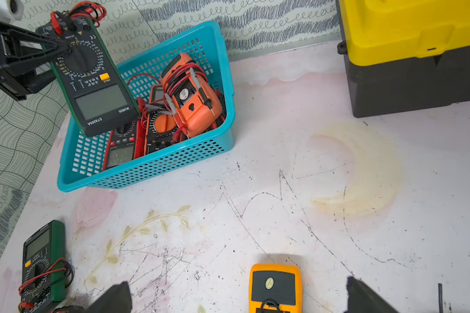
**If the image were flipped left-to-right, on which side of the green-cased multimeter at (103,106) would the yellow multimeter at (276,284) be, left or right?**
left

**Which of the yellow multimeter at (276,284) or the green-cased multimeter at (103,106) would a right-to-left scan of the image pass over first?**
the yellow multimeter

